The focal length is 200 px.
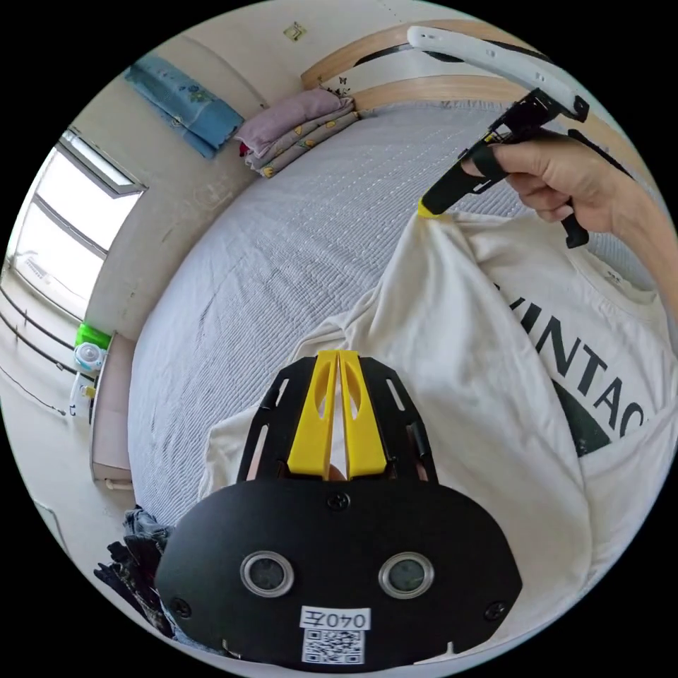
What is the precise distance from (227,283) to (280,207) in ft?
0.930

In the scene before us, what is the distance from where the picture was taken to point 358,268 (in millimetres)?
269

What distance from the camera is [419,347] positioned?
182 millimetres

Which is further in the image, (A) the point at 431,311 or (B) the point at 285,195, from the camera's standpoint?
(B) the point at 285,195

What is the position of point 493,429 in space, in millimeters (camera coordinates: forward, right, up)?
(127, 126, -69)

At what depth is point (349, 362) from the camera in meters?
0.110

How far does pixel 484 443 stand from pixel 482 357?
75 mm

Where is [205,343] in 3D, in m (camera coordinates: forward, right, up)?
(0.410, -0.326, 0.005)

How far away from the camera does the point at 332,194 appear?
38.8 cm

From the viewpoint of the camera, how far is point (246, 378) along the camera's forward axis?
0.295 metres

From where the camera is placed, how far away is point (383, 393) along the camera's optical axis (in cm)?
8.9

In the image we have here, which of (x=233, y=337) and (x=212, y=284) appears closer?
(x=233, y=337)

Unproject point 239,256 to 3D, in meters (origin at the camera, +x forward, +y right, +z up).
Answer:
(0.495, -0.292, 0.255)

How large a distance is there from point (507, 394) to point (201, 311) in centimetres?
67.6

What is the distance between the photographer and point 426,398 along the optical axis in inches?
6.38

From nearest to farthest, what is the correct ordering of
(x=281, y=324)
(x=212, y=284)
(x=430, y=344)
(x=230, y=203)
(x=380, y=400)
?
(x=380, y=400) → (x=430, y=344) → (x=281, y=324) → (x=212, y=284) → (x=230, y=203)

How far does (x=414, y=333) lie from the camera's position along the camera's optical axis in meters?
0.188

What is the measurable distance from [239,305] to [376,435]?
40.6 cm

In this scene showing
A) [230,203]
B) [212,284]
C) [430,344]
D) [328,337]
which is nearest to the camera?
[430,344]

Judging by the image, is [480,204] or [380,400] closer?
[380,400]

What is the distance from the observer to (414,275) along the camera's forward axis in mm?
199

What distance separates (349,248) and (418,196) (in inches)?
6.20

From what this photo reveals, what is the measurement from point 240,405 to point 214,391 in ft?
0.315
